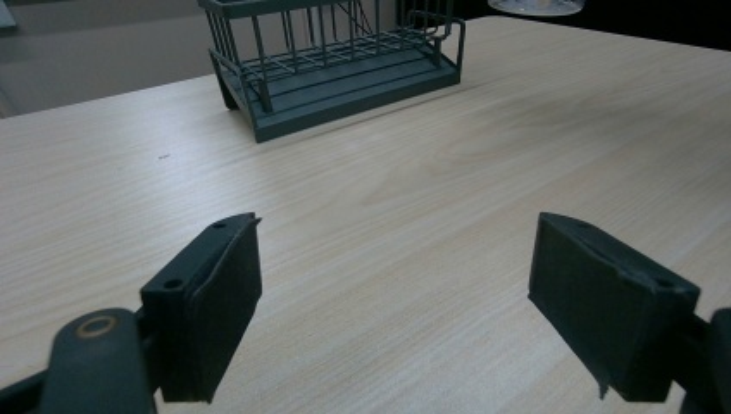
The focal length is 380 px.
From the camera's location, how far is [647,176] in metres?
0.267

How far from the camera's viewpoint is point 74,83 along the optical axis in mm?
1558

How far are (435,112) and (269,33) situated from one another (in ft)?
5.019

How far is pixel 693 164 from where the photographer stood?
0.276 metres

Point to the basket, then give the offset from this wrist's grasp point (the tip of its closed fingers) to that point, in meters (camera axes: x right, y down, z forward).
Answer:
(335,71), offset (-0.041, -0.148, 0.274)

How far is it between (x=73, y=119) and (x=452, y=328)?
1.515ft

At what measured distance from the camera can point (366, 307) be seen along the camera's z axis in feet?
0.615

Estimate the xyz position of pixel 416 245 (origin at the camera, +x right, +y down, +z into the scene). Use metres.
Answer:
(0.030, 0.023, 0.222)

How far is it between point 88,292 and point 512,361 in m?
0.221

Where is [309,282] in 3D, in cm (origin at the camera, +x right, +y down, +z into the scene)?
(-3.1, 4.0, 20.3)

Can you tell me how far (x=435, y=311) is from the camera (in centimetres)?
18.4

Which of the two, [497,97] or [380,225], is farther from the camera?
[497,97]

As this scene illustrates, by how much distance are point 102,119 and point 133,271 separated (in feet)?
0.922

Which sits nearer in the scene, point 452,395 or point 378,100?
point 452,395

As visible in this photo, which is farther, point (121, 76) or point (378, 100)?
point (121, 76)

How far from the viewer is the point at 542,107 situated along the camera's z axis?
37.8 cm

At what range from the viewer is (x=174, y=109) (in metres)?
0.424

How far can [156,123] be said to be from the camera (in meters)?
0.394
